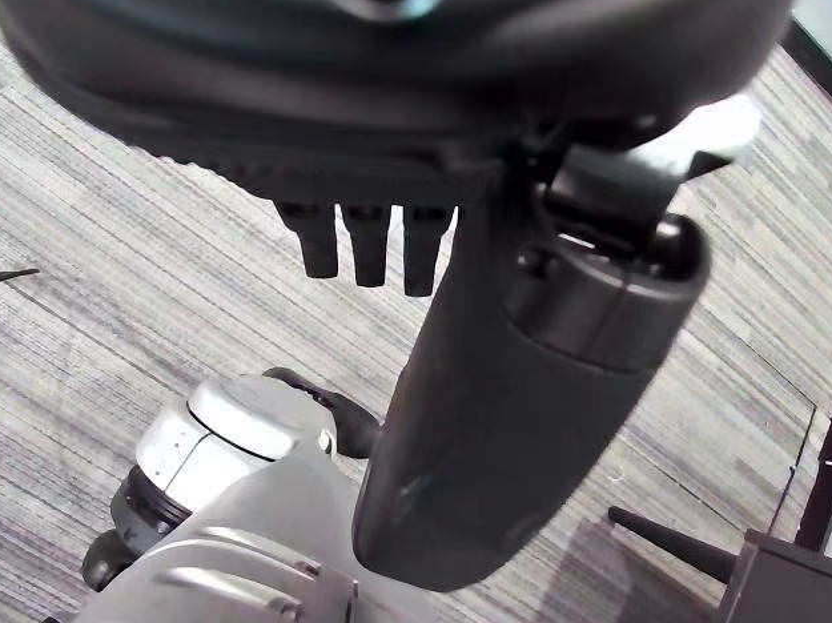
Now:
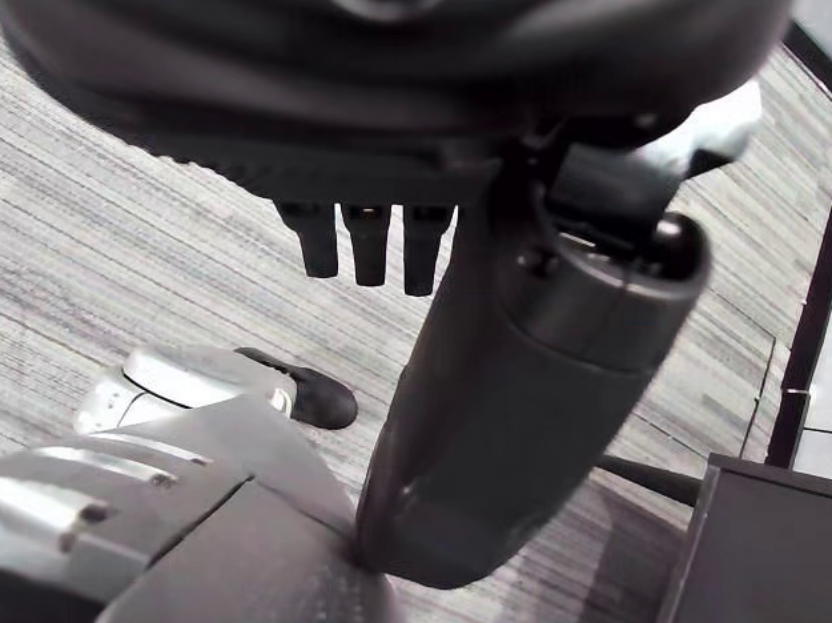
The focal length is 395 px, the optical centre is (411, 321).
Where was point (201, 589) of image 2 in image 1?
out of view
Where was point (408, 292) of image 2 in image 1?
on the gripper
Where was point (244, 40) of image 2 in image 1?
on the gripper
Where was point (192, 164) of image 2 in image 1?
on the gripper
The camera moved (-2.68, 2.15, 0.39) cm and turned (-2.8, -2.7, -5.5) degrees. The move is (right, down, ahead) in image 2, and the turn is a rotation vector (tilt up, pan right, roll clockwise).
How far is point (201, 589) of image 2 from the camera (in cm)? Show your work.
In image 1: out of view, so can't triangulate
Depth ≈ 72.6 cm
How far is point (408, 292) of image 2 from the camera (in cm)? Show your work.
In image 1: it moves with the camera, so can't triangulate
Depth ≈ 15.0 cm
